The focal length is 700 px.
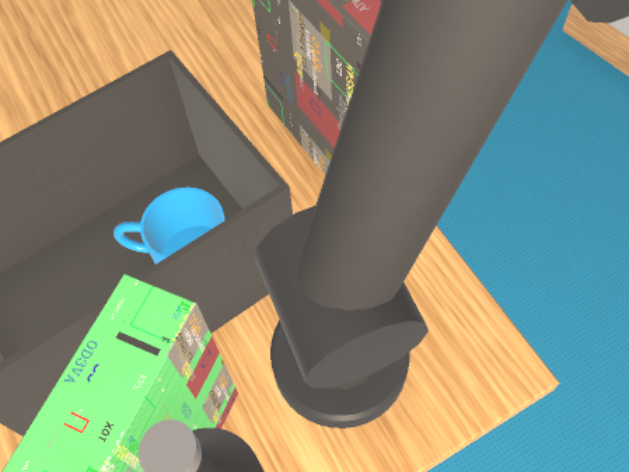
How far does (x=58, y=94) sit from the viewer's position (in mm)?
873

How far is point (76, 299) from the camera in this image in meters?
0.73

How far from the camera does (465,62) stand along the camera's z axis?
30.2cm

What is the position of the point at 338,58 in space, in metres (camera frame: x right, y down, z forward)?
(0.020, -0.152, 0.594)

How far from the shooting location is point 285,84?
0.75 meters

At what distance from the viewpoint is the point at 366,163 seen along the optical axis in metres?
0.38

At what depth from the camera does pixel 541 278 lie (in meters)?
1.48

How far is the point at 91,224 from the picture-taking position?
77.7 centimetres

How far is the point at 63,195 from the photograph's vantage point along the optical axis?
723mm

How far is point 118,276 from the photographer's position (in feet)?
2.44
